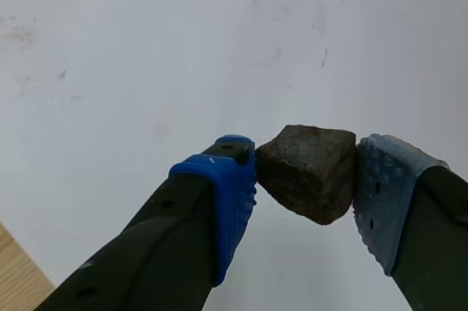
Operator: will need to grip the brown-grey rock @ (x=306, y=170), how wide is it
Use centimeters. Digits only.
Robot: 2.7
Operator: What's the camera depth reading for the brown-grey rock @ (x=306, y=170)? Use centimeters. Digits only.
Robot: 11.8
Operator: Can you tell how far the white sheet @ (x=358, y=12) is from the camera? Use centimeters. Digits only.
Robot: 18.7
